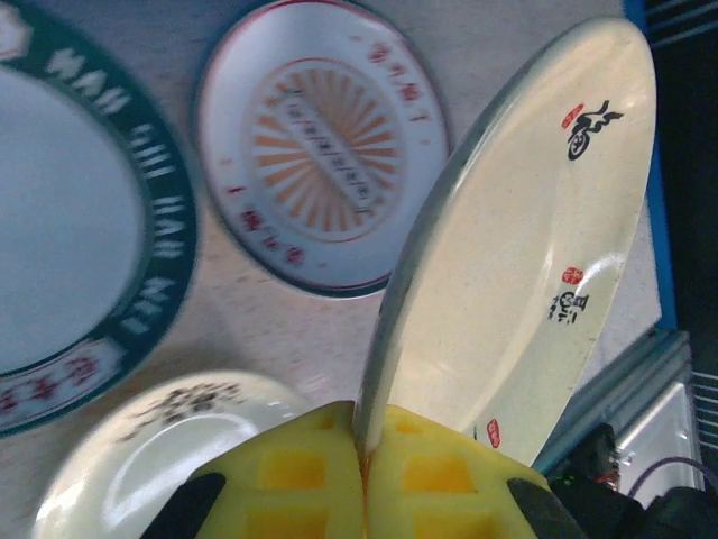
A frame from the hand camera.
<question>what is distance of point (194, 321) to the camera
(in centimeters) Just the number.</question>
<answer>23.6</answer>
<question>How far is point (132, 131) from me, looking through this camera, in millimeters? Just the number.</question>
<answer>205</answer>
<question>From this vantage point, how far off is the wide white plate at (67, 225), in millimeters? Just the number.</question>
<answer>199</answer>
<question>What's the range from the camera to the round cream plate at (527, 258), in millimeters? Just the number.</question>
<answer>146</answer>
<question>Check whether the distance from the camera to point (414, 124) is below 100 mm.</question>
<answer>Nope</answer>
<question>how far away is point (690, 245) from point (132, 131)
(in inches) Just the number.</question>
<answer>24.6</answer>
